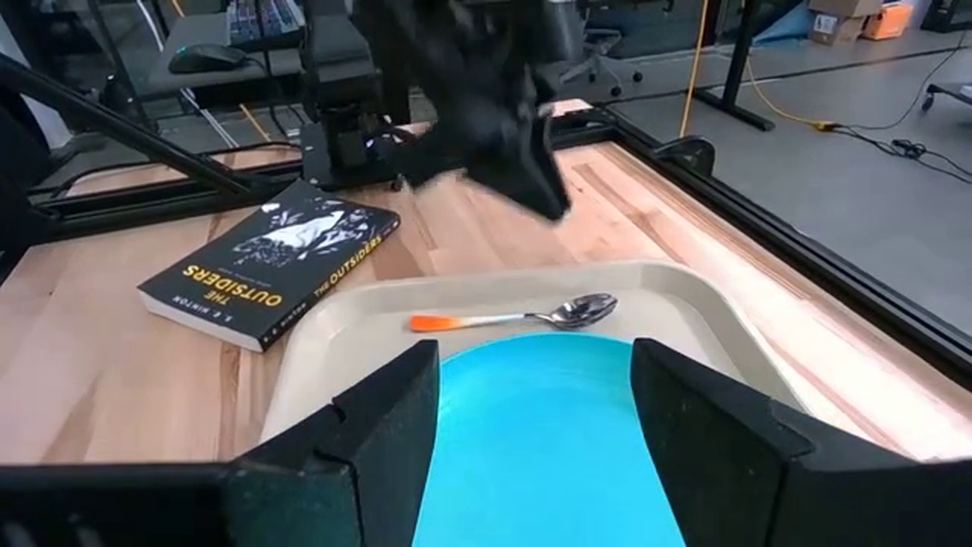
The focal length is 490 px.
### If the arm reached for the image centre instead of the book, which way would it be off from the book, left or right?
Right

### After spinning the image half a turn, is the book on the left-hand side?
No

